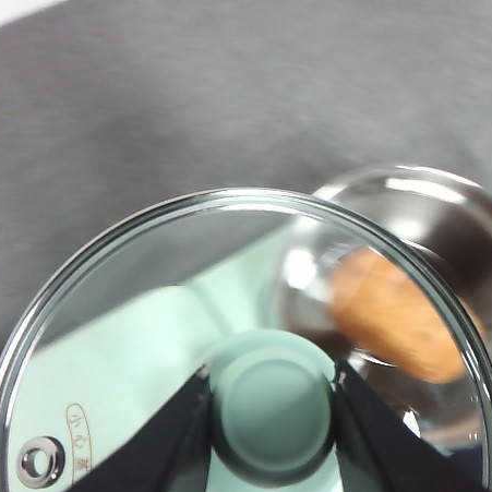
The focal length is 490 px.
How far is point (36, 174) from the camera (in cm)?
41.3
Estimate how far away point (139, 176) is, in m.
0.422
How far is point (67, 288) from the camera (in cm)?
15.6
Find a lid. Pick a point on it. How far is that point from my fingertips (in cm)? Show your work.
Where the fingertips would meet: at (276, 381), depth ≈ 12.3 cm
Lid: at (172, 294), depth ≈ 34.4 cm
Forward = object depth − fingertip depth = 34.4 − 12.3 = 22.1 cm
Right of the fingertips ≈ -7.0 cm
Down from the fingertips ≈ -0.8 cm
Total distance = √(forward² + right² + down²) = √(22.1² + (-7.0)² + (-0.8)²) = 23.2 cm
